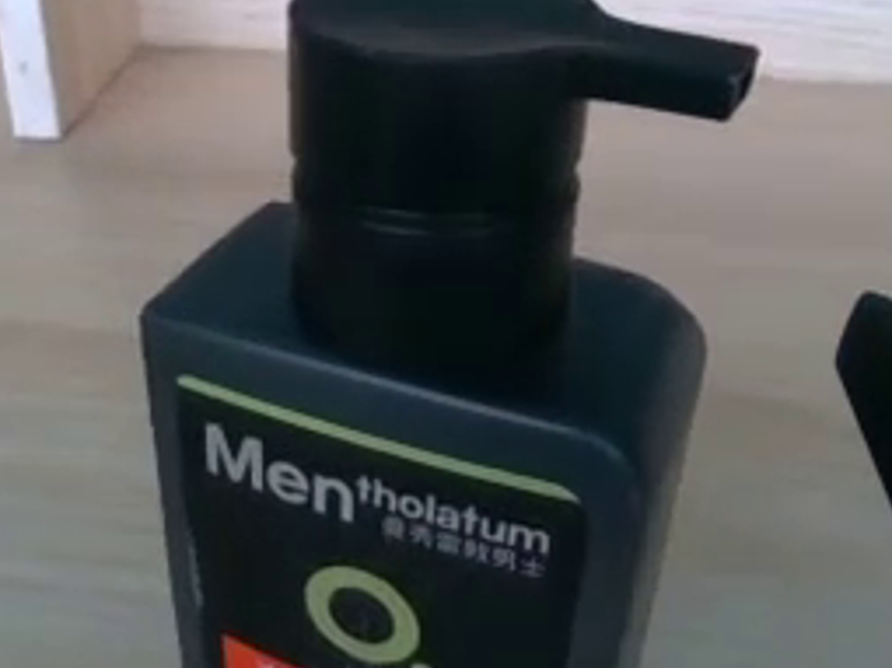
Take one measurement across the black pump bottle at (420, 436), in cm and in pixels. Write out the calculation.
True size ≈ 5.9 cm
Edges: (149, 376), (672, 492)
Apparent size = √((672 − 149)² + (492 − 376)²) = 536 px
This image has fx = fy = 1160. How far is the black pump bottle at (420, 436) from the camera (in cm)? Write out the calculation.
Depth = focal length × true size ÷ apparent size = 1160 × 5.9 ÷ 536 = 12.8 cm
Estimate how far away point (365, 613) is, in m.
0.138
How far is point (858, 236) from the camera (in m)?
0.335
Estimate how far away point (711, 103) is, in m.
0.102
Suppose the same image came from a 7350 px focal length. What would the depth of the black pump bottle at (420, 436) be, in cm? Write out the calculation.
Depth = focal length × true size ÷ apparent size = 7350 × 5.9 ÷ 536 = 80.9 cm
